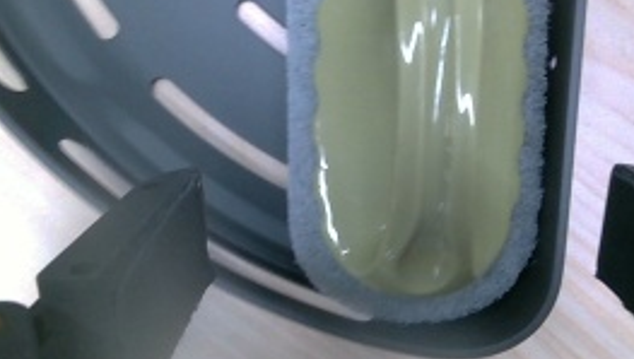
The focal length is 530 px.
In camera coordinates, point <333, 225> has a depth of one hundred sixty-one millimetres.
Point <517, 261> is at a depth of one hundred sixty-one millimetres.
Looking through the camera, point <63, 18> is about one hundred eighty-six millimetres away.
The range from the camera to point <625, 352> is one hundred eighty-nine millimetres.
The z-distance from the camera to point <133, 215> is eighty-three millimetres.
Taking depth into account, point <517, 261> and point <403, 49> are seventy-six millimetres apart.
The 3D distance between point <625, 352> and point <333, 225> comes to one hundred twenty-five millimetres.
